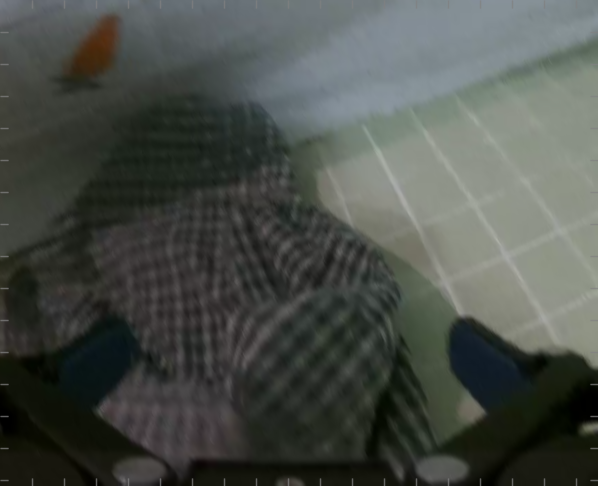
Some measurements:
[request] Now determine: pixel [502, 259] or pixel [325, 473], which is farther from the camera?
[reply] pixel [502, 259]
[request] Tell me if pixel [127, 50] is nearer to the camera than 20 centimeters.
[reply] no
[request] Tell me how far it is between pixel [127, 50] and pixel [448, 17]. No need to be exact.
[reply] 22 centimeters
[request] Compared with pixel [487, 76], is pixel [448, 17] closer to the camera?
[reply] yes
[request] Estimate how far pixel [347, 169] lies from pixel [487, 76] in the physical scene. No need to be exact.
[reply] 14 centimeters
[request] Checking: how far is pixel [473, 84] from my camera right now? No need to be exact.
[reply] 38 centimeters
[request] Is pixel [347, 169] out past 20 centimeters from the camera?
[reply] yes
